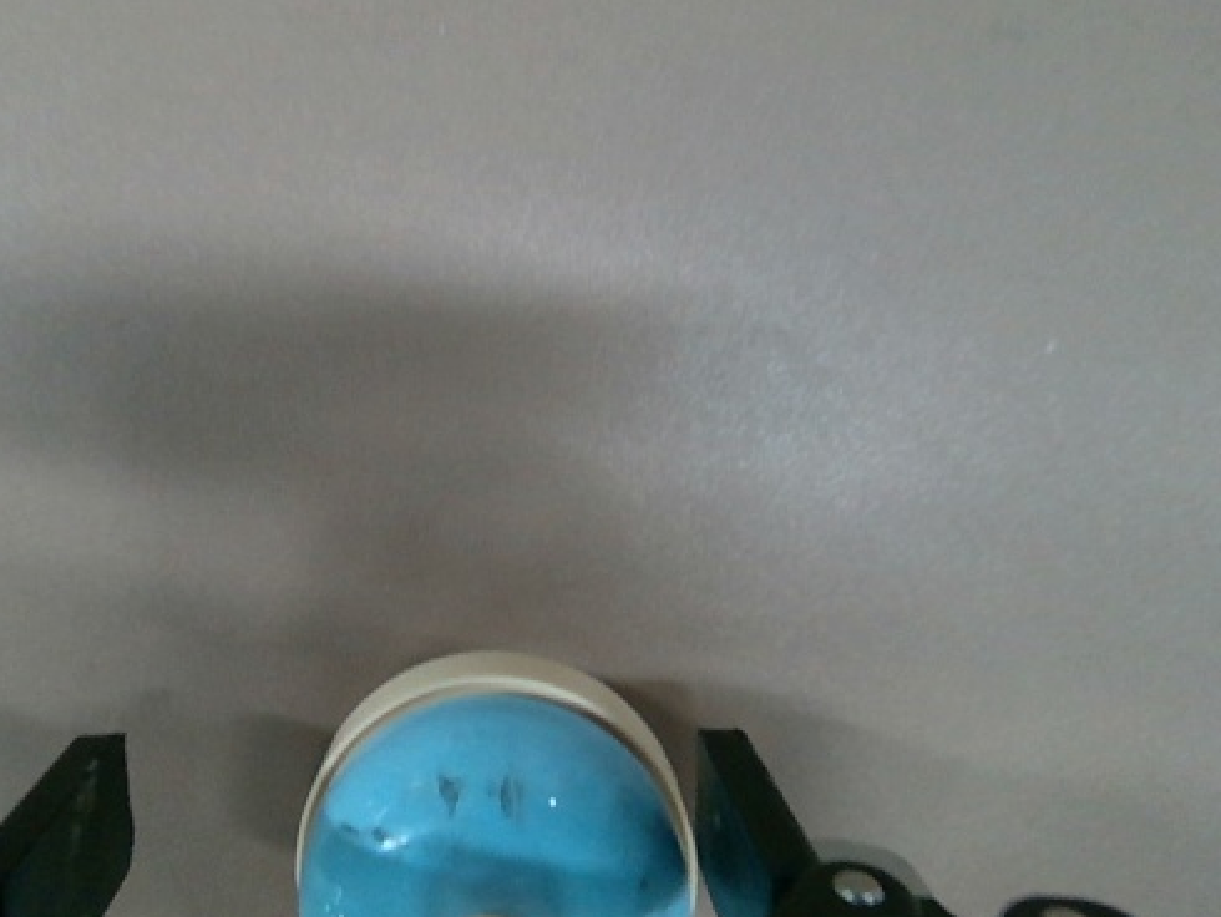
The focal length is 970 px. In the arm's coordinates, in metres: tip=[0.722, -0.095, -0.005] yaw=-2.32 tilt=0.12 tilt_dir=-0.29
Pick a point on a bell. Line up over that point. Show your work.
Bell: pixel (494, 828)
Spot straight below the gripper: (410, 748)
Offset right in the image ≈ 0.016 m
Offset up in the image ≈ 0.002 m
Image right, in the arm's axes = (cos(yaw), sin(yaw)) = (cos(-2.32), sin(-2.32)) = (-0.681, -0.732)
Image up, in the arm's axes = (-sin(yaw), cos(yaw)) = (0.732, -0.681)
Move = offset right · image right + offset up · image up = 0.016 · (-0.681, -0.732) + 0.002 · (0.732, -0.681) = (-0.009, -0.013) m
Target = tip + move = (0.722, -0.095) + (-0.009, -0.013) = (0.713, -0.108) m
Distance to move = √((-0.009)² + (-0.013)²) = 0.016 m
Lined up before the move (within 0.02 m)? 0.016 < 0.02, so yes
